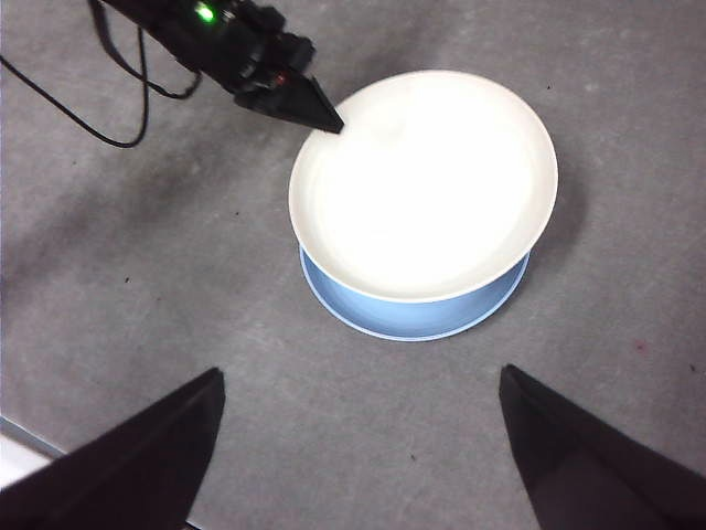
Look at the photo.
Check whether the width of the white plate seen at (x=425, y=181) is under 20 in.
Yep.
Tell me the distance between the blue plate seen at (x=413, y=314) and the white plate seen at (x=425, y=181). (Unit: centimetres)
11.2 cm
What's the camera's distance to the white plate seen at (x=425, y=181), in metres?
I'd estimate 0.420 m.
